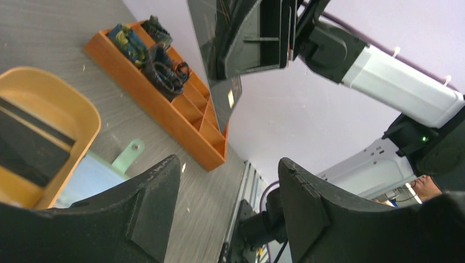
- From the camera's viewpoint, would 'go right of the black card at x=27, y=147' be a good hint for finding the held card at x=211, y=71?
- Yes.
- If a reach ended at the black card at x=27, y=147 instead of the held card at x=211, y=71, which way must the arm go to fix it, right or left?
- Right.
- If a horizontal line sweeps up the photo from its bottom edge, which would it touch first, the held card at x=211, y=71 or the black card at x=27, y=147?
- The black card.
